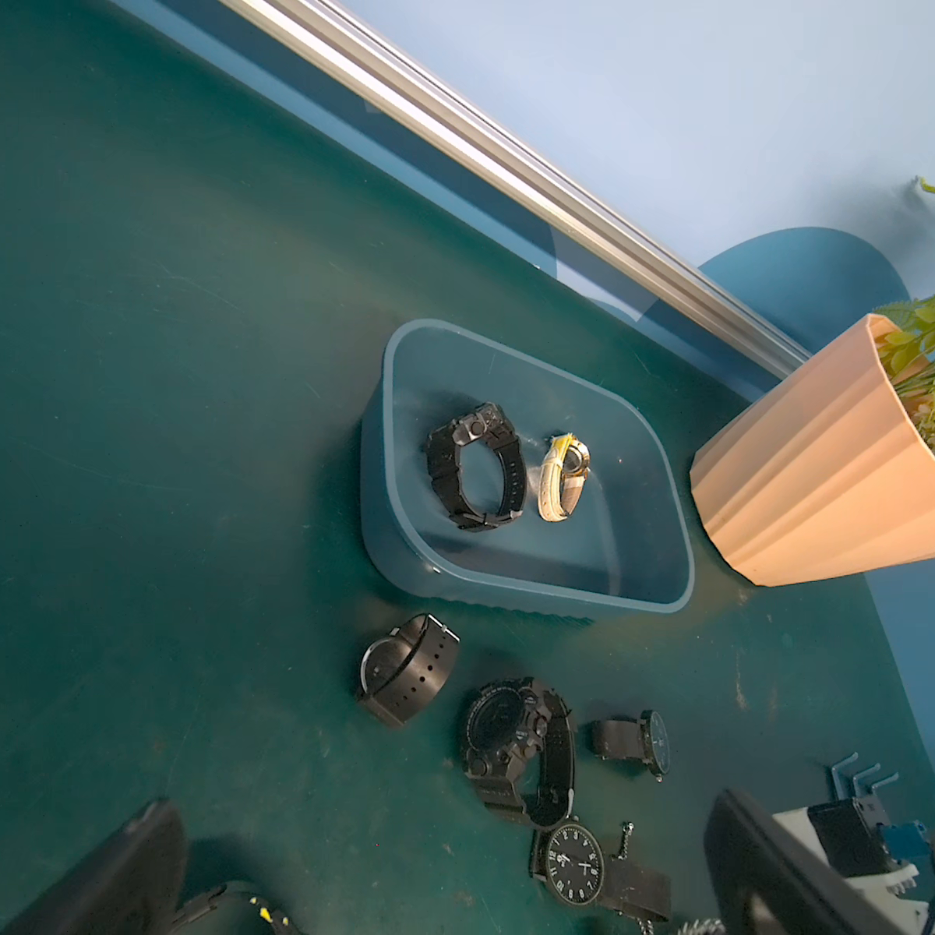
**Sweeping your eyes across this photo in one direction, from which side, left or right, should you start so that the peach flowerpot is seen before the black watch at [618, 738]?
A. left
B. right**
B.

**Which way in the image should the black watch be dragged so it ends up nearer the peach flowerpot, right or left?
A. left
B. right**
B.

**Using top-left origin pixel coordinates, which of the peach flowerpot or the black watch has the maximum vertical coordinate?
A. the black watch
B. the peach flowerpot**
A.

